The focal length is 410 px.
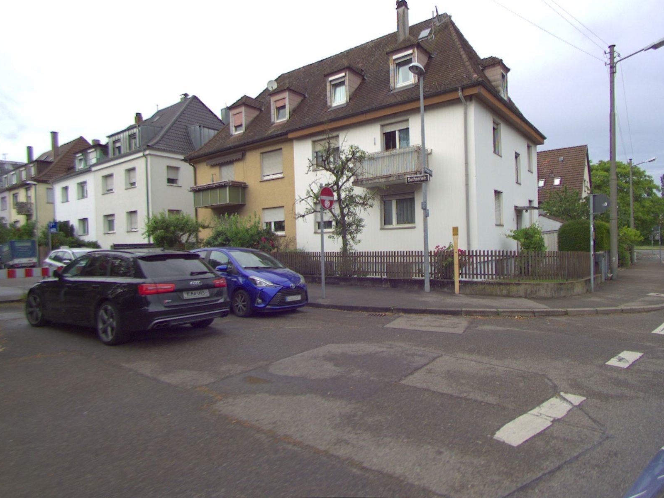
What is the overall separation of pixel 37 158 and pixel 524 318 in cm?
6473

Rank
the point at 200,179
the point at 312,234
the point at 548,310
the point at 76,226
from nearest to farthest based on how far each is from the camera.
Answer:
the point at 548,310
the point at 312,234
the point at 200,179
the point at 76,226

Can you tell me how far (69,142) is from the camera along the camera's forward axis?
49.8 metres

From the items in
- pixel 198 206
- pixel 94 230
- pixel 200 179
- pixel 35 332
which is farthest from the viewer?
pixel 94 230

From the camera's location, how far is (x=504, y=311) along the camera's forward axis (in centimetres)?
903

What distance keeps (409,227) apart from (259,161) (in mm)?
9504

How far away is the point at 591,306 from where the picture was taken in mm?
9346

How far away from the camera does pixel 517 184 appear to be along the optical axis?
62.2 ft

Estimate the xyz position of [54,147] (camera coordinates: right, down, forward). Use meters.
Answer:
(-31.61, -11.19, 47.88)

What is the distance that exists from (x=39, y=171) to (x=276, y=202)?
3774cm

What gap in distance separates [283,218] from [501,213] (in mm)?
10401

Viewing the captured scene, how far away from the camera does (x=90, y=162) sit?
36.8 m

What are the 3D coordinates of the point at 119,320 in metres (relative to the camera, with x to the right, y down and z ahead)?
(-3.23, 1.04, 6.37)

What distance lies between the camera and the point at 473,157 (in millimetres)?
14790

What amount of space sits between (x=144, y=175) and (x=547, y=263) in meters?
26.7

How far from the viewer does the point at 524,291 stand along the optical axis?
1068cm

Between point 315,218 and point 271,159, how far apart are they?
14.1 feet

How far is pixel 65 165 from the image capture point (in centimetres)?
4579

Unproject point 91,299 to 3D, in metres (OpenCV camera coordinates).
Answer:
(-3.93, 0.80, 6.87)

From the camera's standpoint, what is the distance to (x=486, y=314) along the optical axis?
9056 millimetres

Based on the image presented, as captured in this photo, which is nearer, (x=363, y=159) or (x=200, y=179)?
(x=363, y=159)

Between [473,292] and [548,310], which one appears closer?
[548,310]

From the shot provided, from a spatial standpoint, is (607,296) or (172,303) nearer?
(172,303)
